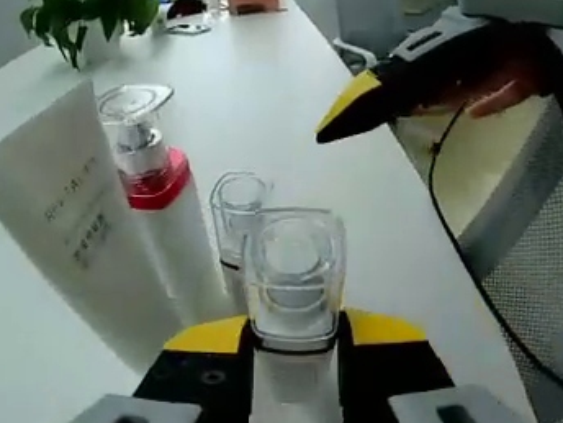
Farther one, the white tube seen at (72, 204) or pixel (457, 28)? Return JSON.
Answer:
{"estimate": "pixel (457, 28)"}
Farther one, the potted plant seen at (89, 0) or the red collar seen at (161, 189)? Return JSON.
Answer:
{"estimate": "potted plant"}
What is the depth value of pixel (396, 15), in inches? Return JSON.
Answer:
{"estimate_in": 60.7}
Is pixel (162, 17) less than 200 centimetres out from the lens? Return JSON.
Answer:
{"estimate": true}
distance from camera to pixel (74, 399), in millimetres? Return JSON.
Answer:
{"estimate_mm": 185}
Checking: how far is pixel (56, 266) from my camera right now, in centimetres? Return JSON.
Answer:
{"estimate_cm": 9.4}
